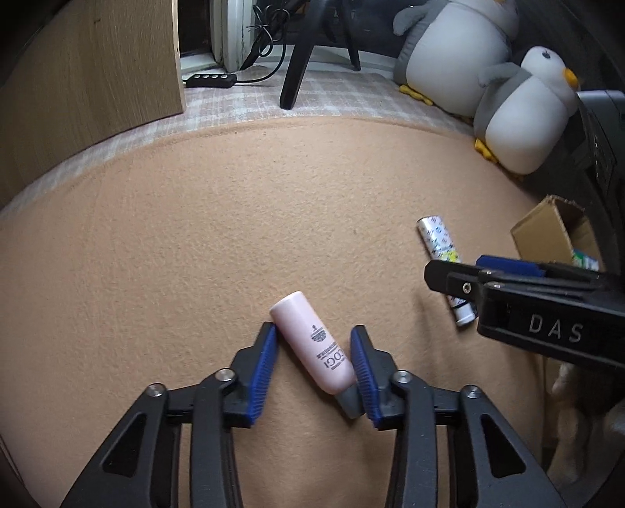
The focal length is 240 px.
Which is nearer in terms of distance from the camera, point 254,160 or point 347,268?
point 347,268

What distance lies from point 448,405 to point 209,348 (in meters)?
0.118

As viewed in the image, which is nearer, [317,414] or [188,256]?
[317,414]

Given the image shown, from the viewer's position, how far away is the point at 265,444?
4.07 inches

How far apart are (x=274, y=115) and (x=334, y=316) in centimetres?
19.4

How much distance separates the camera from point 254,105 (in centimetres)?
20.8

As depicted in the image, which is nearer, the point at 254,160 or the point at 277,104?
the point at 254,160

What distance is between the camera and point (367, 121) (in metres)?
0.217

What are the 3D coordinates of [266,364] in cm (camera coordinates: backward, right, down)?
(-9.4, -2.0, 4.1)

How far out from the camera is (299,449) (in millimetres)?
105

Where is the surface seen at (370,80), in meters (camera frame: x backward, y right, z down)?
(-0.279, 0.088, -0.281)

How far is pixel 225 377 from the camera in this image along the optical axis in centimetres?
7.4

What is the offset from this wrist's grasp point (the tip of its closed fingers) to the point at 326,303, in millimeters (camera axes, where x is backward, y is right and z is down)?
(-8, 8, -13)

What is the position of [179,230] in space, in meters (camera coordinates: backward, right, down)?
(-0.142, -0.088, -0.024)

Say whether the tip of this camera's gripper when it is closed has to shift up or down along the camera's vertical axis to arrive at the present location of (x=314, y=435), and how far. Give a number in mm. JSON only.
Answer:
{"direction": "down", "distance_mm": 58}

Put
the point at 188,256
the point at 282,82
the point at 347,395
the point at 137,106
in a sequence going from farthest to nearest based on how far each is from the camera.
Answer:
the point at 282,82
the point at 137,106
the point at 188,256
the point at 347,395

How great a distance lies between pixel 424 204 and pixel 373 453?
0.186 meters

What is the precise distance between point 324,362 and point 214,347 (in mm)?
61

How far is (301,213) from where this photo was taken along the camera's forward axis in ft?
0.523

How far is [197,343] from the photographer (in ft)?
0.391

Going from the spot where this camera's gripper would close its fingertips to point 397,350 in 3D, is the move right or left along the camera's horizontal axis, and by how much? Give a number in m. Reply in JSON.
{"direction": "right", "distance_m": 0.051}

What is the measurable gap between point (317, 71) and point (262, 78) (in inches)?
3.50

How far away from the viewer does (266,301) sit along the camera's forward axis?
0.441 ft

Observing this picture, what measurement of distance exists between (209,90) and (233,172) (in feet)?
0.546

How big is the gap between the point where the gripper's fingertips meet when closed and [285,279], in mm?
33

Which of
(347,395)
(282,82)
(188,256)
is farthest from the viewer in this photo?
(282,82)

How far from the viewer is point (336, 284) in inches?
5.66
